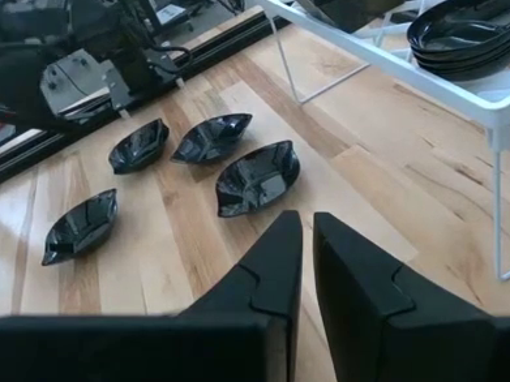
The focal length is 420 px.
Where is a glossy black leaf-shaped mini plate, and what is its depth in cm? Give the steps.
Location: (81, 230)
Opposite edges: (45, 247), (117, 212)
Apparent size = sqrt((117 - 45)^2 + (247 - 212)^2) = 80 px
Real size: about 8.5 cm
Distance from the camera = focal length * real size / apparent size = 420 * 8.5 / 80 = 44.6 cm
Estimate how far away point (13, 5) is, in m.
0.49
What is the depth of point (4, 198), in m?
0.64
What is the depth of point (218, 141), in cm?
50.5
